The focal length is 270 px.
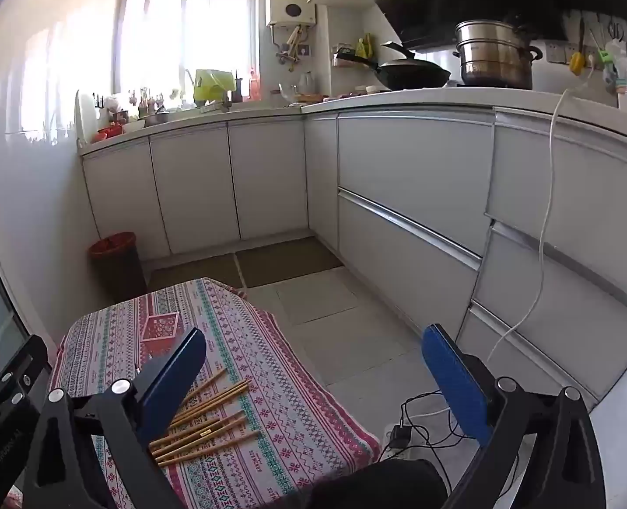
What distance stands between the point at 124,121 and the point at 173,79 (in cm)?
44.8

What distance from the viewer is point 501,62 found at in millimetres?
466

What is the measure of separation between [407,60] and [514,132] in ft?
2.346

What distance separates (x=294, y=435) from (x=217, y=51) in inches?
84.26

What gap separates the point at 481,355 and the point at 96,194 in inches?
67.58

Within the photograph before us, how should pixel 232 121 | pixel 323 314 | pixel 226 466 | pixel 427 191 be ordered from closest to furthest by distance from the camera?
pixel 226 466 → pixel 427 191 → pixel 323 314 → pixel 232 121

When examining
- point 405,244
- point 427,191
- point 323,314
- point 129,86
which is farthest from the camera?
point 129,86

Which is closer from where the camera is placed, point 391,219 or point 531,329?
point 531,329

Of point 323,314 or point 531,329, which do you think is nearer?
point 531,329

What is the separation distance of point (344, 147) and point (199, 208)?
801 mm

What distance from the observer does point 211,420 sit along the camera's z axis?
0.370 m

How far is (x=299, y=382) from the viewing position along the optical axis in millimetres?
454

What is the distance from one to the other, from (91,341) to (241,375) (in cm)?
45.6

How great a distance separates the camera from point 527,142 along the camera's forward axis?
1.060ft

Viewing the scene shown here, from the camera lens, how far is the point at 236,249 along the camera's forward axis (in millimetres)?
1503

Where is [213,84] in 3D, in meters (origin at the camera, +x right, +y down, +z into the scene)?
(-0.581, -0.982, 1.259)

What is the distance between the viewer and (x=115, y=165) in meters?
1.024

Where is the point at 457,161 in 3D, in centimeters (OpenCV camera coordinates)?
(32.7, -21.2, 52.8)

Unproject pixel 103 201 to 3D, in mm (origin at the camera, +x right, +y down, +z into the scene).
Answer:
(-1084, -276, 1065)

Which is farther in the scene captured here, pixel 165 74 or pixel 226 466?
pixel 165 74

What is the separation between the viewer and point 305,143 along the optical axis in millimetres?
1370

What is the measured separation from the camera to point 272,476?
0.291 meters

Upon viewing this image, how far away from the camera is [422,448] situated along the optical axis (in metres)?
0.501
